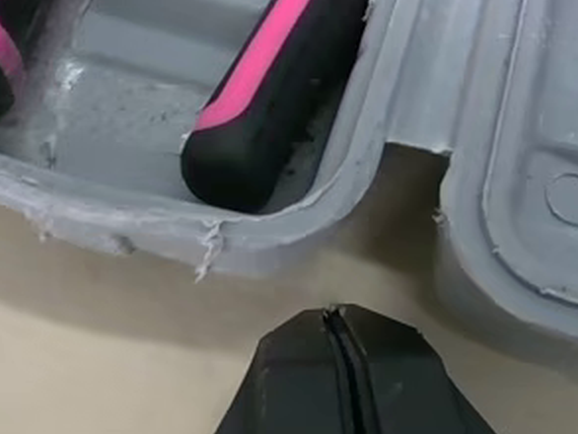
In this image, the depth of the surface at column 519, row 135 is roughly 3.6 in.
The surface at column 93, row 42 has a depth from the camera of 4.3 in.
The surface at column 486, row 139 appears at a camera distance of 3.5 in.
The distance between the lens and the surface at column 158, row 409 is 3.8 in.
Along the camera's viewing axis, the surface at column 10, row 360 is 3.9 in out.
The range from the camera to the surface at column 249, row 2 is 4.3 in.
The distance from the surface at column 93, row 42 to the surface at column 500, row 328 is 2.7 in.
The surface at column 500, row 328 appears at a camera distance of 3.5 in.
